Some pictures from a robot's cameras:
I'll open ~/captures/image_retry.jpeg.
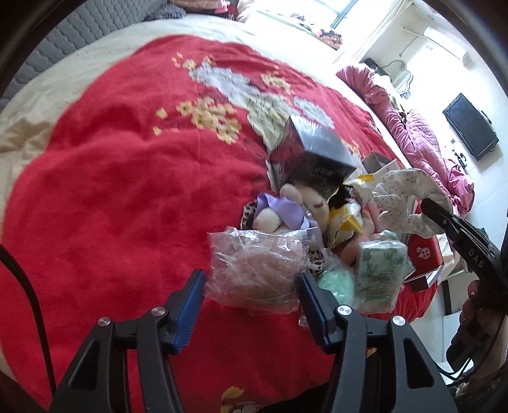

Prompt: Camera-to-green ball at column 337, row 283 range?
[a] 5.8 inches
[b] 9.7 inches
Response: [a]

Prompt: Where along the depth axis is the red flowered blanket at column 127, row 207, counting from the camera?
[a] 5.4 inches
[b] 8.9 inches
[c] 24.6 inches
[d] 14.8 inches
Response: [a]

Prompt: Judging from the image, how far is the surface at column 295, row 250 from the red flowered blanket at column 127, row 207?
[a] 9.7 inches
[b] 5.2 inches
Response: [b]

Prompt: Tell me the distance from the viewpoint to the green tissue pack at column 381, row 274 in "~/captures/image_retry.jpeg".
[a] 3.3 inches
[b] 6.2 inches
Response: [b]

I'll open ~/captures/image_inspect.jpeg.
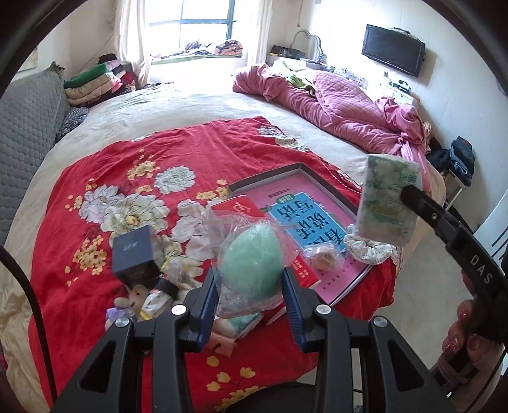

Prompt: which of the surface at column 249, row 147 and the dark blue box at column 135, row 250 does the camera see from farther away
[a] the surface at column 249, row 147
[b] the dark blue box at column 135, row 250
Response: [a]

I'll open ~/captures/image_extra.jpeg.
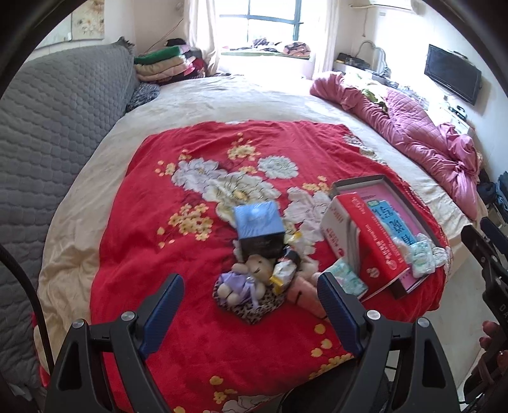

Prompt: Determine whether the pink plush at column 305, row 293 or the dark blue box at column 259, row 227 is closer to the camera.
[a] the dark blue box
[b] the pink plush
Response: [b]

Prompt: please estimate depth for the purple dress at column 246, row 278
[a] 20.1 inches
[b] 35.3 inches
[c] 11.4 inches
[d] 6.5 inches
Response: [c]

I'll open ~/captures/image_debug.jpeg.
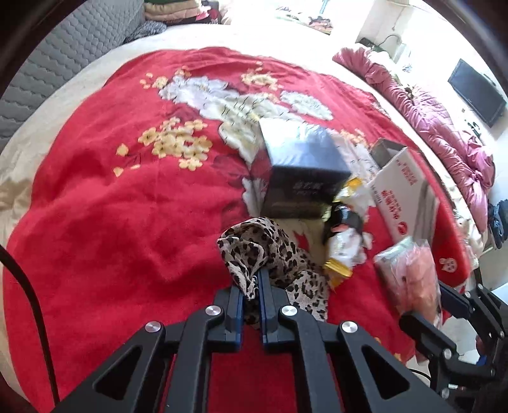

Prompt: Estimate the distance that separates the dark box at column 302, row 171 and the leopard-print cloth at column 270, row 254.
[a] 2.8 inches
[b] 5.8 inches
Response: [a]

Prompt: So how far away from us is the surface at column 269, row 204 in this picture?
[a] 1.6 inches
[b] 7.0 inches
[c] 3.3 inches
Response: [b]

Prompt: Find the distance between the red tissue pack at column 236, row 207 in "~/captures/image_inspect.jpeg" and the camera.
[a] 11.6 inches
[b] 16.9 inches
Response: [a]

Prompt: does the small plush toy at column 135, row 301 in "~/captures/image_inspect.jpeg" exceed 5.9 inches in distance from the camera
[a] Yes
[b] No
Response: [a]

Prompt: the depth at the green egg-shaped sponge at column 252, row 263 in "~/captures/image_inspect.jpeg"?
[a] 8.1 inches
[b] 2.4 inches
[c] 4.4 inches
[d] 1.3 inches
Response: [c]

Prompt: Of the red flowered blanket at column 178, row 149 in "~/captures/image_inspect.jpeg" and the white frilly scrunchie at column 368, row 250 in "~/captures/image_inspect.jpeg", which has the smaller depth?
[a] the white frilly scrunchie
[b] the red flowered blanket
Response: [a]

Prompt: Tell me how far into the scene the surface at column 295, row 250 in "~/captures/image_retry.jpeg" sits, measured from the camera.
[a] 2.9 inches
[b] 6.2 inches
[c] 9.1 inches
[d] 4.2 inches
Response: [d]

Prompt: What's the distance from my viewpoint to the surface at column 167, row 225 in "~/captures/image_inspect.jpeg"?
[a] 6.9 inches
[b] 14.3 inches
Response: [b]

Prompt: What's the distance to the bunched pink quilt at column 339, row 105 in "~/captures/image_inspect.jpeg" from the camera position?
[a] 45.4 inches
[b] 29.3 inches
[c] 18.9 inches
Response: [b]

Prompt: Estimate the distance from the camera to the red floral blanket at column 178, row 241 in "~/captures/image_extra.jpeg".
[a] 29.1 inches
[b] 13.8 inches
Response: [b]

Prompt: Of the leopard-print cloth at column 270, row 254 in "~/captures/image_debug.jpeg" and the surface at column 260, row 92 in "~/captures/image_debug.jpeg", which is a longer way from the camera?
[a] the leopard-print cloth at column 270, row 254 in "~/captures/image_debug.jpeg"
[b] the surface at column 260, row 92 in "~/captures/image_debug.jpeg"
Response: [b]

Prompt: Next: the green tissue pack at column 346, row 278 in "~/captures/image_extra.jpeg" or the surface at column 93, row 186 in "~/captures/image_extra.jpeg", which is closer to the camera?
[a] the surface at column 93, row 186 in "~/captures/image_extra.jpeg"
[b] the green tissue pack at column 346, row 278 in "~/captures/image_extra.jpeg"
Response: [b]

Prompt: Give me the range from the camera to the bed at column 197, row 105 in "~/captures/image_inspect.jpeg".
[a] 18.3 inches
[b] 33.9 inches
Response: [b]

